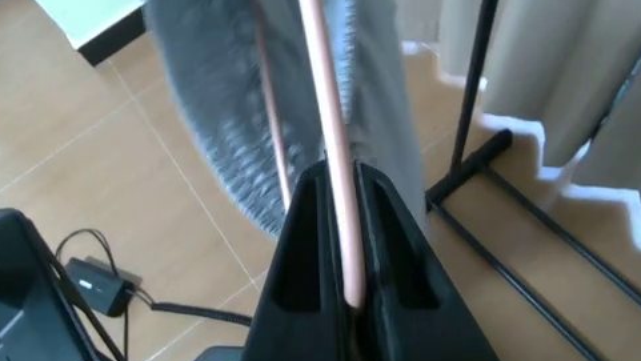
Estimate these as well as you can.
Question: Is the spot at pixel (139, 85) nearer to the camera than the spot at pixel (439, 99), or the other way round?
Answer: The spot at pixel (439, 99)

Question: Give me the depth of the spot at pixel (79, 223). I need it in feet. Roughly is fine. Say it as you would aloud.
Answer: Four feet

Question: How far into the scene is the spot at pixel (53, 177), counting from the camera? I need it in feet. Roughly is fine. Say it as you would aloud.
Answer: Five feet

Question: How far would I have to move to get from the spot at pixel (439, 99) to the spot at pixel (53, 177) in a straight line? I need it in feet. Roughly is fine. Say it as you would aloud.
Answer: Four feet

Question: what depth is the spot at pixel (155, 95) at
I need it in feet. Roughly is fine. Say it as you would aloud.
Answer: Five feet

